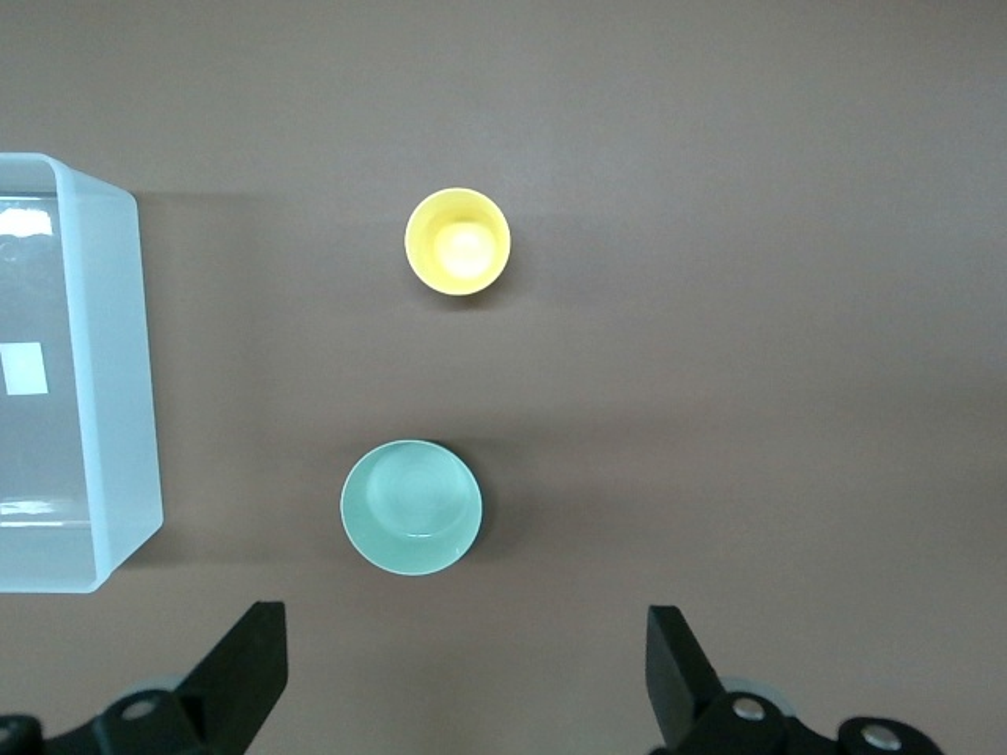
The breadth of the green bowl is about 12 cm.
